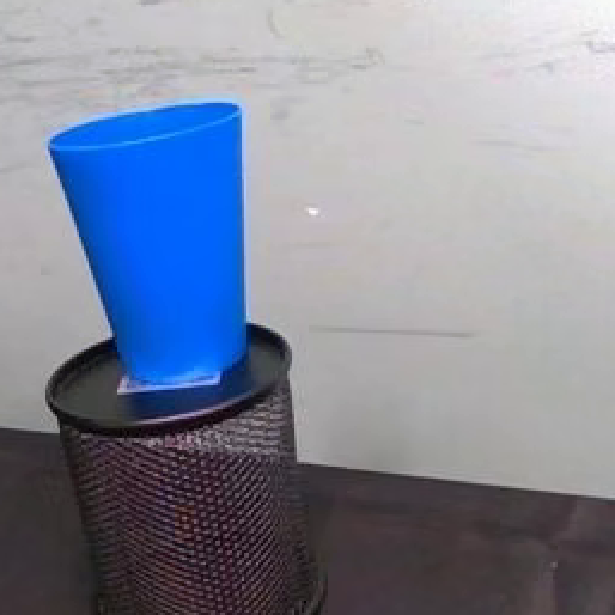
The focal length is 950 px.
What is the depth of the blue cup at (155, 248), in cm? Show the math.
Actual span ≈ 5.1 cm
Edges: (84, 255), (244, 240)
Span in pixels = √((244 - 84)² + (255 - 240)²) = 161 px
Distance = focal length · actual span / span in pixels = 950 · 5.1 / 161 = 30.1 cm
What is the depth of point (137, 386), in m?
0.316
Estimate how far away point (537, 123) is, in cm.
56.1
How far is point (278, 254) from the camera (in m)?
0.695
